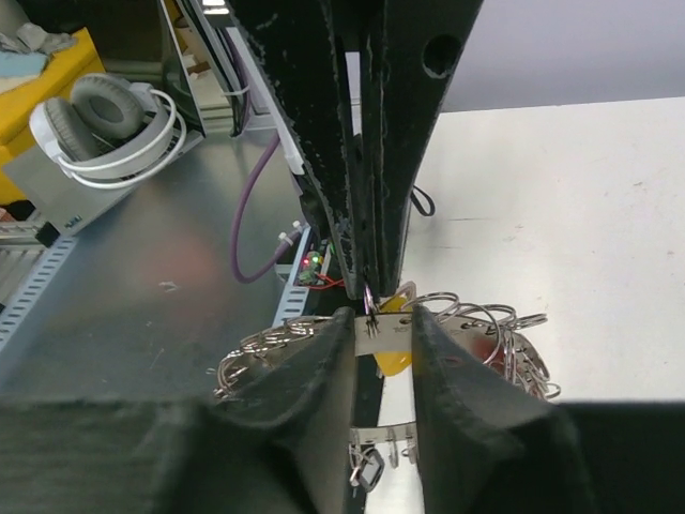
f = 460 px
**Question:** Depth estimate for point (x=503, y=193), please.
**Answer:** 524 mm

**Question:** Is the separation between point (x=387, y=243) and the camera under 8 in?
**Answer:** yes

